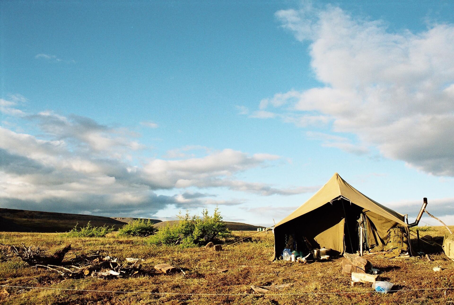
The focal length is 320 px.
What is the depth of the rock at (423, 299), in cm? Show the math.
Edges: (414, 302), (430, 297)
True size ≈ 35.0 cm
Size in pixels = √((430 − 414)² + (302 − 297)²) = 17 px
Distance = focal length × true size ÷ size in pixels = 320 × 35.0 ÷ 17 = 658.8 cm
